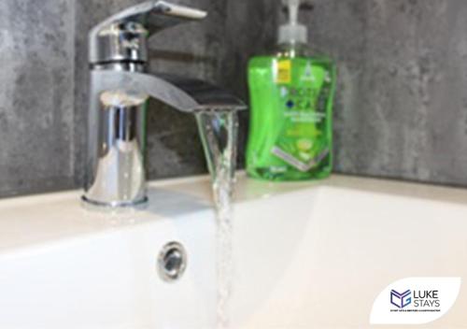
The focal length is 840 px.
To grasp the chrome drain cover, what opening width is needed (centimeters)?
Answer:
3.0 centimeters
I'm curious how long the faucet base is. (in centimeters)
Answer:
5.1 centimeters
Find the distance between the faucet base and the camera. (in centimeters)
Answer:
66.1 centimeters
